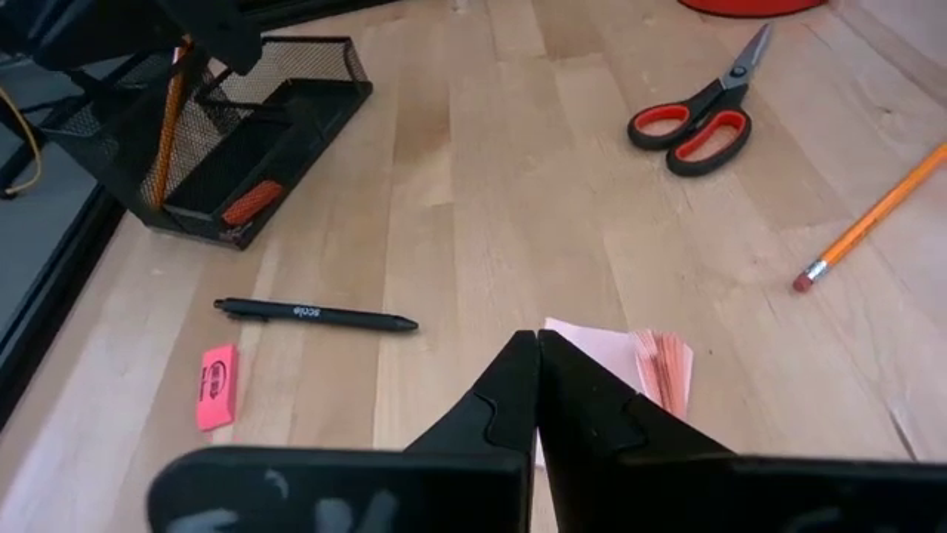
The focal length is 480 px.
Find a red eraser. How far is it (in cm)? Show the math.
Pixel: (252, 203)
Endpoints: (226, 223), (277, 184)
Size in pixels = √((277 − 226)² + (223 − 184)²) = 64 px
Actual size ≈ 4.9 cm
Depth = focal length × actual size / size in pixels = 480 × 4.9 / 64 = 36.8 cm
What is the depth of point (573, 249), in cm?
29.7
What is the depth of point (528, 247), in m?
0.30
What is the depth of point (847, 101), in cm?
33.2
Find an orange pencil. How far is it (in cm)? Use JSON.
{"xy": [167, 126], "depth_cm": 35.4}
